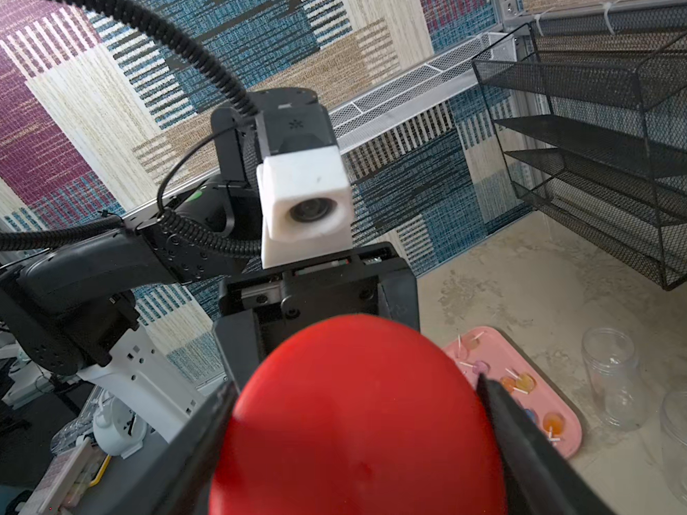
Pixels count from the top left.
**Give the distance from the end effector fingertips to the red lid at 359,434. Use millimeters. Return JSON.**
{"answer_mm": 21}

